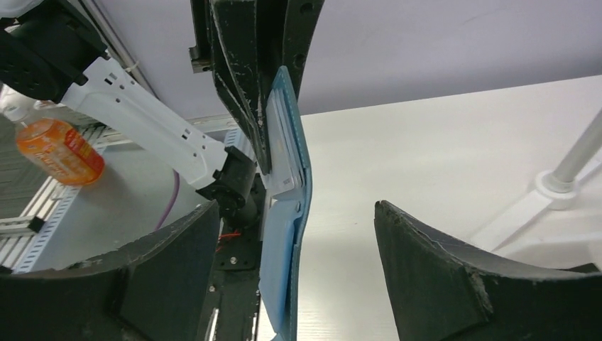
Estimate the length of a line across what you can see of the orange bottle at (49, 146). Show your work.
Actual span ~ 10.3 cm
Endpoints: (36, 164), (67, 123)
Apparent span = sqrt((67 - 36)**2 + (164 - 123)**2) = 51 px
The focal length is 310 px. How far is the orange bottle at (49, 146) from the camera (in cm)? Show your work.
Distance = focal length * actual span / apparent span = 310 * 10.3 / 51 = 62.6 cm
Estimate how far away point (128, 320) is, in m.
0.069
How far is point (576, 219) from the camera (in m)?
0.441
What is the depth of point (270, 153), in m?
0.198
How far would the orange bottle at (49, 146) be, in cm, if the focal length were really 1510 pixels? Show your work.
Distance = focal length * actual span / apparent span = 1510 * 10.3 / 51 = 305.0 cm
